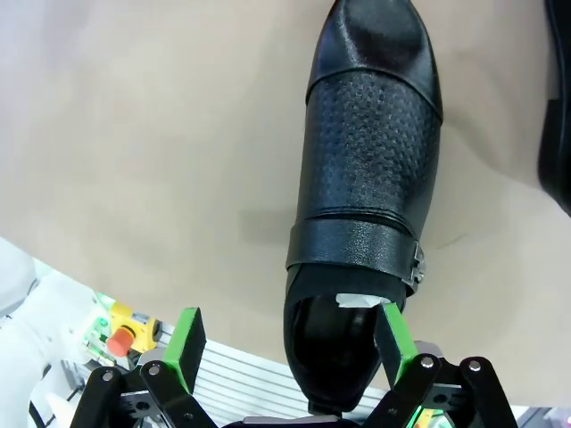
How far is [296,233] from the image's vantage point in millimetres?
163

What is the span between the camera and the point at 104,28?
0.206 m

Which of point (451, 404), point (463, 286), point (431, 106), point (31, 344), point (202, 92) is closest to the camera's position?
point (451, 404)

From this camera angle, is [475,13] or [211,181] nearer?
[475,13]

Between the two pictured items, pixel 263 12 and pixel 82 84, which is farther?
pixel 82 84

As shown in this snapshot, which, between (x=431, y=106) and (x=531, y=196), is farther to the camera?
(x=531, y=196)

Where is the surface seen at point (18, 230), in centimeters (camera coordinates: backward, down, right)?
(-31.8, 1.3, -34.7)

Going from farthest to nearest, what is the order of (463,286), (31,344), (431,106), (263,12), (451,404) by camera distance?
(31,344)
(463,286)
(263,12)
(431,106)
(451,404)

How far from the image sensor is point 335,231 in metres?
0.147

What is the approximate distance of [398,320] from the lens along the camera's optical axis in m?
0.115

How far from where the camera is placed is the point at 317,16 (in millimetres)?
184

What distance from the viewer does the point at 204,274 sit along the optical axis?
28.2 cm

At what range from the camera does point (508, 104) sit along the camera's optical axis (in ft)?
0.595

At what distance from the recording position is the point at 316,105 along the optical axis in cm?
16.9

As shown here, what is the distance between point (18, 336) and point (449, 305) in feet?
1.883

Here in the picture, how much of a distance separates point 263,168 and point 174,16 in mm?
136

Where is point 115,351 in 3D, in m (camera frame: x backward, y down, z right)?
(-0.423, 0.201, -0.262)

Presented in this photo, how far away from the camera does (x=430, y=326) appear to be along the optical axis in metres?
0.265

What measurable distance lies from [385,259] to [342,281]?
2.3 centimetres

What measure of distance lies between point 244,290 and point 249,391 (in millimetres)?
379

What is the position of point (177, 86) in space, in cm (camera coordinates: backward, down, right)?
(-21.9, -10.0, -8.0)

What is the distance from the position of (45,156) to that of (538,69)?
445 mm

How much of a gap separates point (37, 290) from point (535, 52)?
0.737m
